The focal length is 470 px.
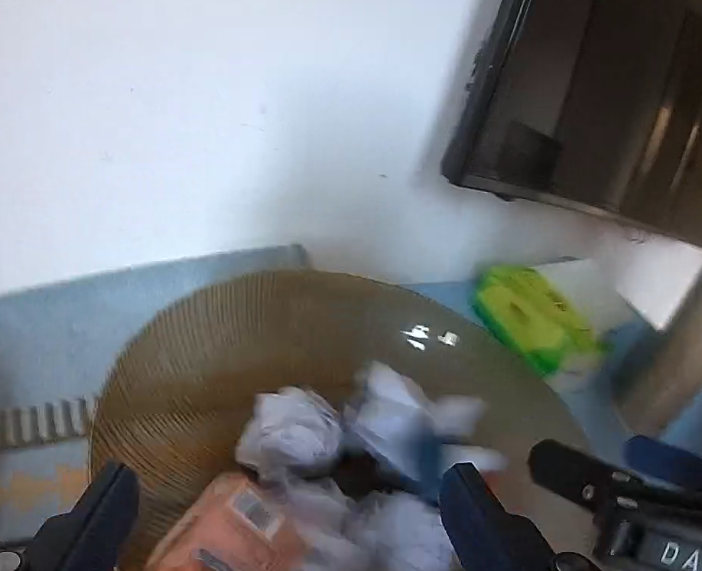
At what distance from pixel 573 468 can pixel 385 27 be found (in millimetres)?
291

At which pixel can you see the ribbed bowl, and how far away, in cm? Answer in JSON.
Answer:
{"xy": [213, 323], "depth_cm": 23.9}

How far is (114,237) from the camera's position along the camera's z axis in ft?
0.926

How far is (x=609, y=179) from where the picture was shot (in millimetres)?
354

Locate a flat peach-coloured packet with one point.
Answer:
(225, 562)

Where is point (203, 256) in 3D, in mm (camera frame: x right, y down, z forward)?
(-107, -22, 329)

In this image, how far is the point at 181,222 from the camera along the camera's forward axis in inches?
11.99

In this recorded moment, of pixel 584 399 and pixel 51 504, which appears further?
pixel 584 399

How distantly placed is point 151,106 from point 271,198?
113 mm

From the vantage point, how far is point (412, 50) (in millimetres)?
317

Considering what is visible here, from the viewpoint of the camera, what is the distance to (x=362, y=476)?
22.9 cm

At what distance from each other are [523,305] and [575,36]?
0.858ft

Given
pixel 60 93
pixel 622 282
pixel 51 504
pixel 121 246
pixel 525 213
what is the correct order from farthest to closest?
pixel 622 282 > pixel 525 213 > pixel 121 246 > pixel 60 93 > pixel 51 504

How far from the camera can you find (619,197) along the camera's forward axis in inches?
14.93

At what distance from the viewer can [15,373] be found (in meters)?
0.227

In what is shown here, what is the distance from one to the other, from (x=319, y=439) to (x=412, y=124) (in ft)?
0.836

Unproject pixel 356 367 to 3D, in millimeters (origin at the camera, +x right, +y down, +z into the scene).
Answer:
(4, 51, 294)

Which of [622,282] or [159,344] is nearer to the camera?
[159,344]

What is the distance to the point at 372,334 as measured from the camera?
11.74 inches
